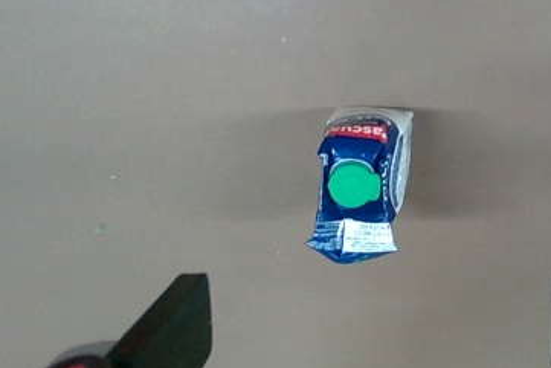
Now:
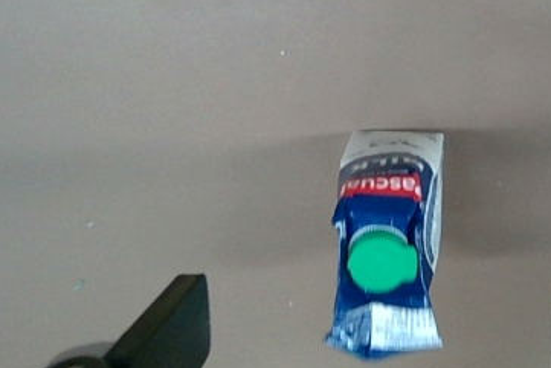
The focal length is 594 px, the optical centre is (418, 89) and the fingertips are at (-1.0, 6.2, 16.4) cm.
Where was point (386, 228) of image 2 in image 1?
[358, 160]
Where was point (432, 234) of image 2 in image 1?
[397, 185]
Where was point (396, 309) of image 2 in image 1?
[362, 223]
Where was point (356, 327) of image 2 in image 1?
[332, 235]
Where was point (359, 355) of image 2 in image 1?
[333, 256]
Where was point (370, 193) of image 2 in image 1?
[347, 134]
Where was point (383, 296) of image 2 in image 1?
[353, 212]
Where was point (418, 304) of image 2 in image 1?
[380, 219]
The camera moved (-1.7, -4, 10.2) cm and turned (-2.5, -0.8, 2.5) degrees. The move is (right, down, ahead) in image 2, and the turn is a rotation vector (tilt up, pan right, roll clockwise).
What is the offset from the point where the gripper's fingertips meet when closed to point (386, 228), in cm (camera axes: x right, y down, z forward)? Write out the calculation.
Same point in image 1: (358, 160)
Lens distortion: small
Without the rotation = (358, 160) rotated by (2.5, 0.8, -2.5) degrees = (369, 136)
Shift in y = 136 − 228 = -92 px
Pixels from centre = 136 − 89 = 47 px
Depth = (focal length × move down − pixels from centre × move ahead) / shift = (594 × (-4) − 47 × 10.2) / (-92) = (-2376 − 479.4) / (-92) = -2855.4 / (-92) = 31.0 cm
Right of the camera = (x − centre x) × depth / focal length = (386 − 418) × 31.0 / 594 = -1.7 cm
Down from the camera = (y − centre y) × depth / focal length = (228 − 89) × 31.0 / 594 = 7.3 cm
From the fingertips = (right, down, depth) − fingertips = (-1.7, 7.3, 31.0) − (-1.0, 6.2, 16.4) = (-0.7, 1.1, 14.6) cm
Between the fingers? no
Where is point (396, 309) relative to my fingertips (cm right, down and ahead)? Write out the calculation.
Same point in image 1: (362, 223)
Lens distortion: small
Without the rotation = (362, 223) rotated by (2.5, 0.8, -2.5) degrees = (376, 198)
Shift in y = 198 − 309 = -111 px
Pixels from centre = 198 − 89 = 109 px
Depth = (focal length × move down − pixels from centre × move ahead) / shift = (594 × (-4) − 109 × 10.2) / (-111) = (-2376 − 1111.8) / (-111) = -3487.8 / (-111) = 31.4 cm
Right of the camera = (x − centre x) × depth / focal length = (396 − 418) × 31.4 / 594 = -1.2 cm
Down from the camera = (y − centre y) × depth / focal length = (309 − 89) × 31.4 / 594 = 11.6 cm
From the fingertips = (right, down, depth) − fingertips = (-1.2, 11.6, 31.4) − (-1.0, 6.2, 16.4) = (-0.2, 5.4, 15.0) cm
Between the fingers? no
